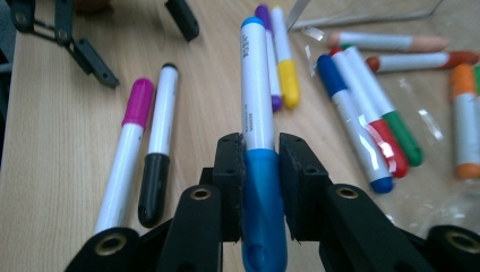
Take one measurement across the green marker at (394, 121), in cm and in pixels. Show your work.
True size ≈ 12.7 cm
Edges: (349, 45), (419, 164)
Size in the image = sqrt((419 - 349)^2 + (164 - 45)^2) = 138 px
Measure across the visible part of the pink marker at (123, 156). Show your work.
True size ≈ 1.3 cm
Edges: (116, 155), (136, 160)
Size in the image = sqrt((136 - 116)^2 + (160 - 155)^2) = 21 px
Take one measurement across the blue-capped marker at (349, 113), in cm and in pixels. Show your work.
True size ≈ 13.3 cm
Edges: (322, 55), (387, 192)
Size in the image = sqrt((387 - 322)^2 + (192 - 55)^2) = 152 px
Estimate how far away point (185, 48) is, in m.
0.242
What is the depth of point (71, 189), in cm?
16.5
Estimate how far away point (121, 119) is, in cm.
19.6
